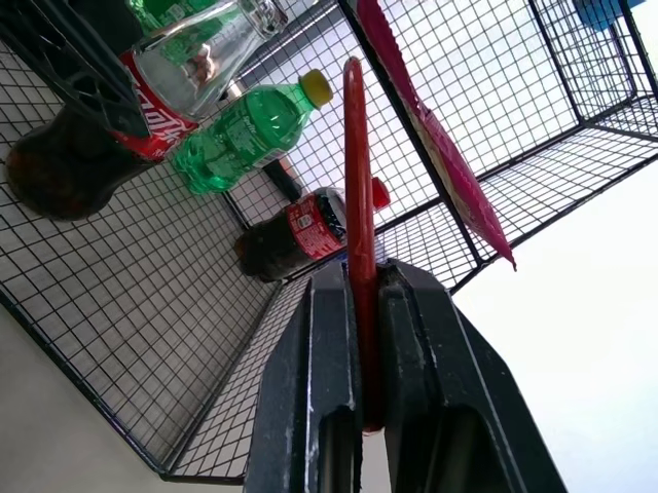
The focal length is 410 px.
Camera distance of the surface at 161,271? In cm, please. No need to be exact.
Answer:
31 cm
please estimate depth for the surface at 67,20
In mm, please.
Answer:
132 mm
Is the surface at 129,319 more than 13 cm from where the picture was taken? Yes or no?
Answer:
yes
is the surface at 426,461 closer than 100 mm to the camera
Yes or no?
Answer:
yes
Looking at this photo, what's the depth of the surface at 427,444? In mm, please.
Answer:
61 mm
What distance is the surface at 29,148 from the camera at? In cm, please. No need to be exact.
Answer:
22 cm
